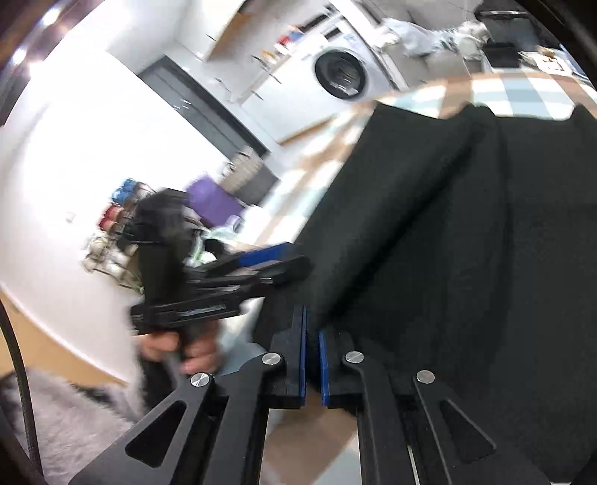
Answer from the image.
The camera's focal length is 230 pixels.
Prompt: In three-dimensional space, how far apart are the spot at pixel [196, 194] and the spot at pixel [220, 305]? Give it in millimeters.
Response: 1488 mm

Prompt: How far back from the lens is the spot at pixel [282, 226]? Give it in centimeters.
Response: 37 cm

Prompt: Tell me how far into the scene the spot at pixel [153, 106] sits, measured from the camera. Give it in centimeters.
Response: 122 cm

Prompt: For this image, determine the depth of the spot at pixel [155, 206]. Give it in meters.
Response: 0.17 m

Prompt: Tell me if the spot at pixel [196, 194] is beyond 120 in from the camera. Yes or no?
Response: No

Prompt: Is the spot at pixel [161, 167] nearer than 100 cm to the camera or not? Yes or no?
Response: No

